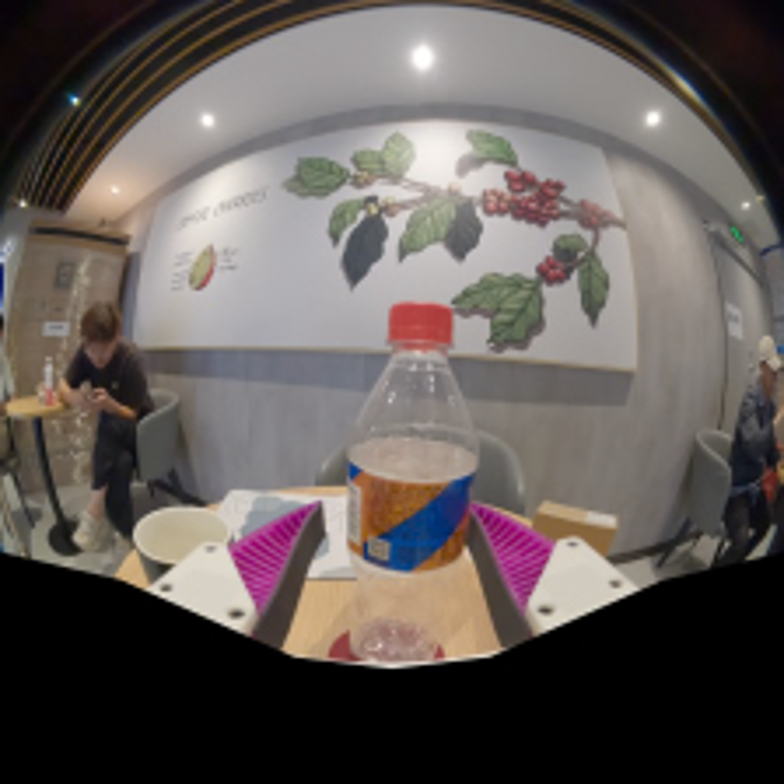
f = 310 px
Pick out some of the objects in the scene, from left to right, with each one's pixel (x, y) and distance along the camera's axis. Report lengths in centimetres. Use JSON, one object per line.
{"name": "gray chair", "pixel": [155, 439], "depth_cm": 122.8}
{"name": "white paper cup", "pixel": [166, 537], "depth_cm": 16.8}
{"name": "white paper sheet", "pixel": [243, 512], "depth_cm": 36.9}
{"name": "round wooden table", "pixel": [323, 607], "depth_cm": 21.9}
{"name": "coffee plant wall picture", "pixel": [379, 211], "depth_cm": 114.4}
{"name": "gray chair", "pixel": [498, 481], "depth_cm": 89.7}
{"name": "brown cardboard box", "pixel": [596, 530], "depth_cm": 23.6}

